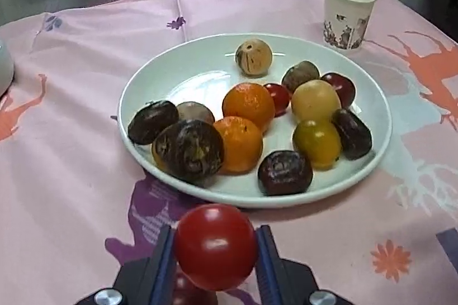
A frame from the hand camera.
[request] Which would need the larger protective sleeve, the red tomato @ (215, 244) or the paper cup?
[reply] The paper cup.
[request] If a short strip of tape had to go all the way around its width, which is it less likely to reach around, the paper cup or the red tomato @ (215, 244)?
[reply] The paper cup.
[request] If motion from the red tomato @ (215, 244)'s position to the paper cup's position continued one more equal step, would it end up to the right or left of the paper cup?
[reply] Right.
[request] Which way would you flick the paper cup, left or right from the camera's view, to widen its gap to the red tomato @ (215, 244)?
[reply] Right.
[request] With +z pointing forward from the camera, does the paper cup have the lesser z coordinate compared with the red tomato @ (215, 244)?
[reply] No.
